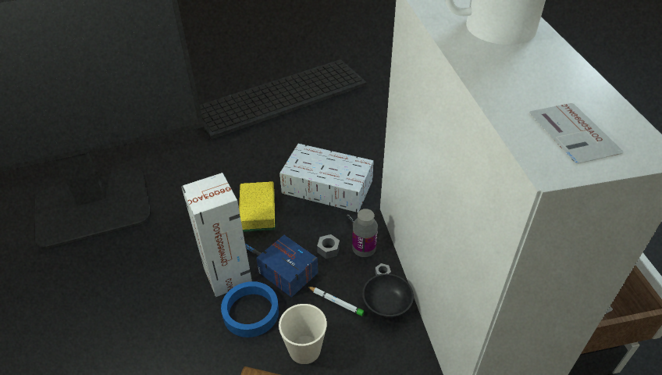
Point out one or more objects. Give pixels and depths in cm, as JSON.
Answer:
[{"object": "bowl", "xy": [388, 295], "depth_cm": 97.2}]

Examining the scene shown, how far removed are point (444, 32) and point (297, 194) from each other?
21.09 inches

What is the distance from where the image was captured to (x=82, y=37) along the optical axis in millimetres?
898

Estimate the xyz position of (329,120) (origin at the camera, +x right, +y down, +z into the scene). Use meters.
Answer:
(-0.003, -0.162, 1.341)

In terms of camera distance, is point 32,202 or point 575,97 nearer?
point 575,97

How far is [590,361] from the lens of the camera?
0.812m

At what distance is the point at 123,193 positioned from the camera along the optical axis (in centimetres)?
115.3

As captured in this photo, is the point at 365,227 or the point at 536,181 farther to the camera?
the point at 365,227

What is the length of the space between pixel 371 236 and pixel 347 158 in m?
0.213

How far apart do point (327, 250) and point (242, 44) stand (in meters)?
0.827

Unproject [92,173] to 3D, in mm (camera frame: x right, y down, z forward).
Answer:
(-471, -27, 1090)

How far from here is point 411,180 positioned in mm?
882

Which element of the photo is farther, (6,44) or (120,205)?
(120,205)

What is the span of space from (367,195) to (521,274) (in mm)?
589

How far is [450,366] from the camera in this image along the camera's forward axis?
826 mm

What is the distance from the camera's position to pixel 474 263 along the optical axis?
673mm

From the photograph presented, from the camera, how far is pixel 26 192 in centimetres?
117.1

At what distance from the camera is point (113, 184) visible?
117.2 cm
